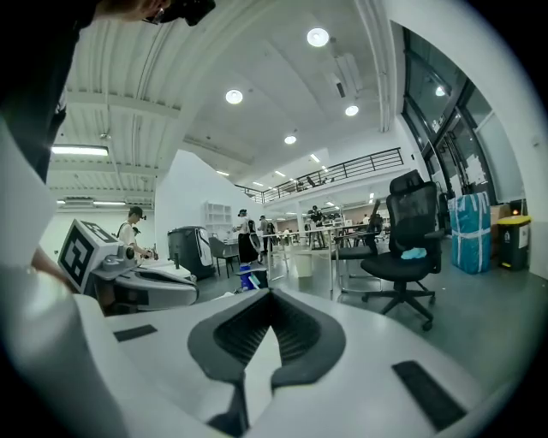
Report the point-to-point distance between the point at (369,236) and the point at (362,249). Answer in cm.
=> 36
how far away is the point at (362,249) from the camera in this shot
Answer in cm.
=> 129
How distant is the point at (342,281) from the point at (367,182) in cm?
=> 447
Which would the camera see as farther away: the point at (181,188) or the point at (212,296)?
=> point at (181,188)
